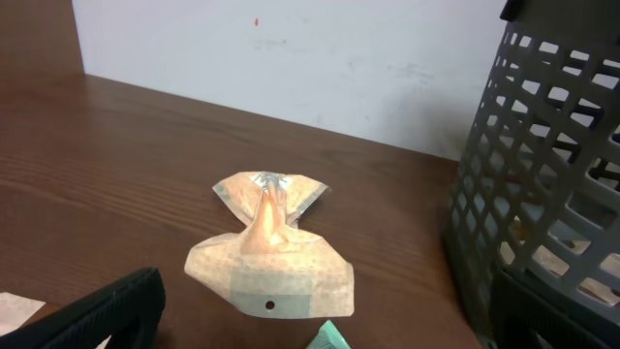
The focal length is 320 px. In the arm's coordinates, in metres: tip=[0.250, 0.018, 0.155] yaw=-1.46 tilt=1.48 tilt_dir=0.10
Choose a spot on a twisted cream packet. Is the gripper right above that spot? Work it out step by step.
Twisted cream packet: at (272, 267)
Spot straight below the gripper: below the picture
Gap right in the picture ≈ -0.009 m
Gap up in the picture ≈ 0.119 m
Picture right, in the arm's axes = (cos(yaw), sin(yaw)) = (cos(-1.46), sin(-1.46)) = (0.111, -0.994)
Picture up, in the arm's axes = (-sin(yaw), cos(yaw)) = (0.994, 0.111)
Move = gap right × picture right + gap up × picture up = -0.009 × (0.111, -0.994) + 0.119 × (0.994, 0.111) = (0.117, 0.022) m
Goal = tip + move = (0.250, 0.018) + (0.117, 0.022) = (0.367, 0.040) m
Length of the move = √(0.117² + 0.022²) = 0.119 m
Lined up (within 0.02 m)? 0.119 ≥ 0.02, so no
